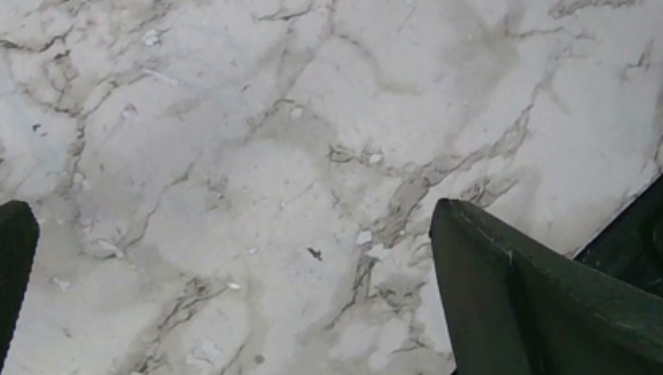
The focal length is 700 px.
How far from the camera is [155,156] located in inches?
11.56

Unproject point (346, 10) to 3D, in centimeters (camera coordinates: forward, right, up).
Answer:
(33.0, 0.7, 8.5)

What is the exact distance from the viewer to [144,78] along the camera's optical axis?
11.44 inches

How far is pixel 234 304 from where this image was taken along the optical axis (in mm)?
311

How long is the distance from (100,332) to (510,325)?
0.218 metres

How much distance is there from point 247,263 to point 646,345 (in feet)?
0.805

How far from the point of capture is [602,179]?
39.9 centimetres

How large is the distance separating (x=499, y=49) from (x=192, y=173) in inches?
6.90

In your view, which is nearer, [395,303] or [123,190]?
[123,190]

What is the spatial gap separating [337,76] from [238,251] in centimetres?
9.4

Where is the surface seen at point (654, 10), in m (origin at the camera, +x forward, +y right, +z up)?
(0.413, 0.185, 0.103)

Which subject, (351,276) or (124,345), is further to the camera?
(351,276)

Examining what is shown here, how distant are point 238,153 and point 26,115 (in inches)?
3.61

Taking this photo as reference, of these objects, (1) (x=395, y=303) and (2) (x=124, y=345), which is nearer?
(2) (x=124, y=345)

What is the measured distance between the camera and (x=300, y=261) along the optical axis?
32.3 cm

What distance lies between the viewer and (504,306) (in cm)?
11.4

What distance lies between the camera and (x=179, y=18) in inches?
11.66

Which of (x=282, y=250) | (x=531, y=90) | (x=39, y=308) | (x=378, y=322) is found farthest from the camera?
(x=531, y=90)

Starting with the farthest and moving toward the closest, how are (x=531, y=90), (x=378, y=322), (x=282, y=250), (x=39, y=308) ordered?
(x=531, y=90), (x=378, y=322), (x=282, y=250), (x=39, y=308)

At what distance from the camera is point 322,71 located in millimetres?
326

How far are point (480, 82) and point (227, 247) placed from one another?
0.156 meters

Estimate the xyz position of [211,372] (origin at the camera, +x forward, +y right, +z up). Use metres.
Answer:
(0.307, -0.053, -0.080)

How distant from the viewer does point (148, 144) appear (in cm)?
29.3
